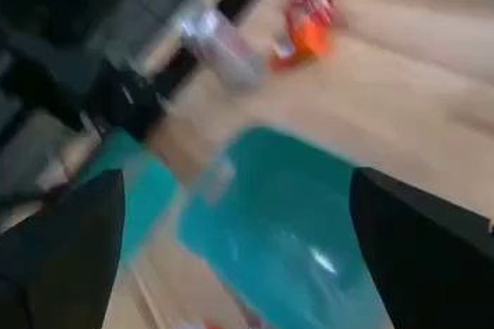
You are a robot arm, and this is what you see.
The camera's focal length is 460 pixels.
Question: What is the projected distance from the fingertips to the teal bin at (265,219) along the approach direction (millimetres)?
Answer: Looks like 317 millimetres.

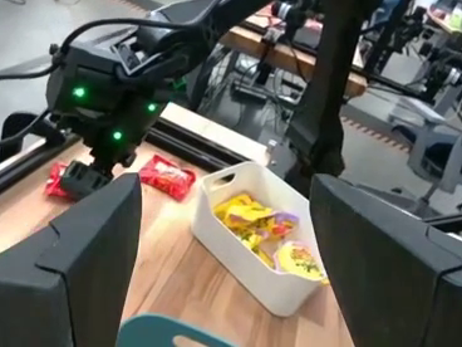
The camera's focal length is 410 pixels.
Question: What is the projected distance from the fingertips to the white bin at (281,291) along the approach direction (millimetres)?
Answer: Looks like 283 millimetres.

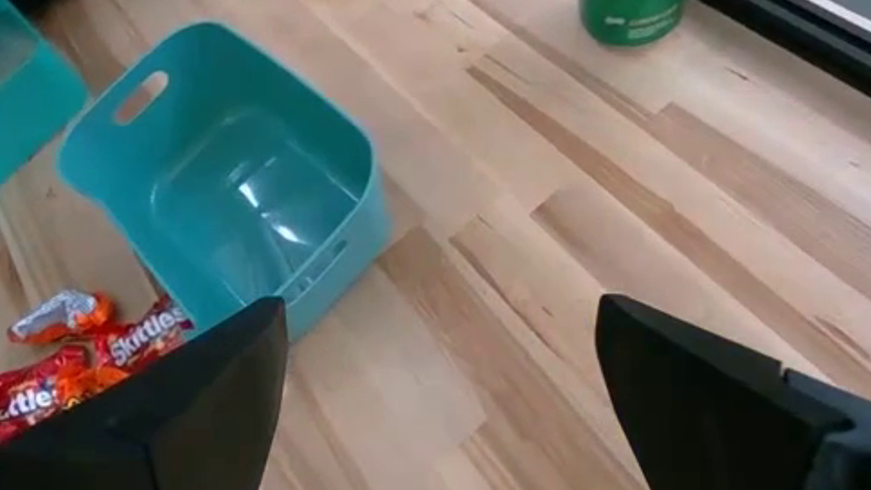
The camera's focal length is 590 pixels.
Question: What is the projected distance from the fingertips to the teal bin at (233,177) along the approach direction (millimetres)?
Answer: Looks like 314 millimetres.

